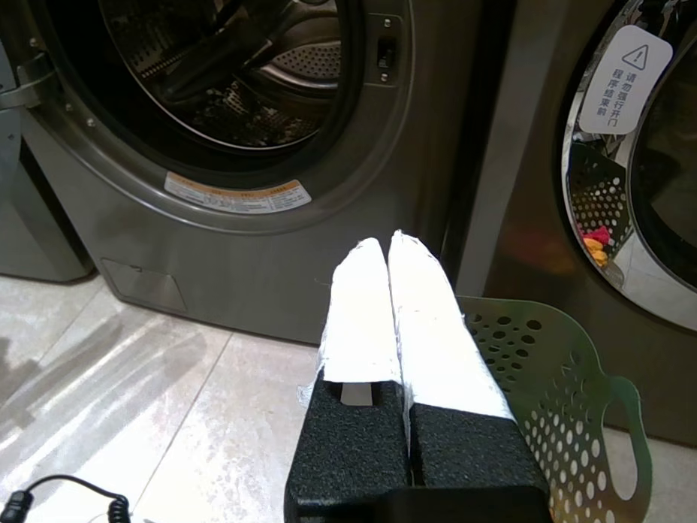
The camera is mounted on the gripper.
To be centred horizontally in the shot, must the torn white sticker move to the right or to the left?
=> left
Taking the laundry basket at (535,346) as the starting point, is the washing machine at (646,226) up or down in the frame?
=> up
Can you confirm whether the torn white sticker is wider than 3 in? True or false?
=> false
On the screen, to get to the torn white sticker, which vertical direction does the laundry basket at (535,346) need to take?
=> up
Destination is the laundry basket at (535,346). Moving the torn white sticker there: closer to the camera or farther from the camera?
=> farther
If the washing machine at (646,226) were picked up and set down at the laundry basket at (535,346), which way would it have moved across the image: left or right?
=> left
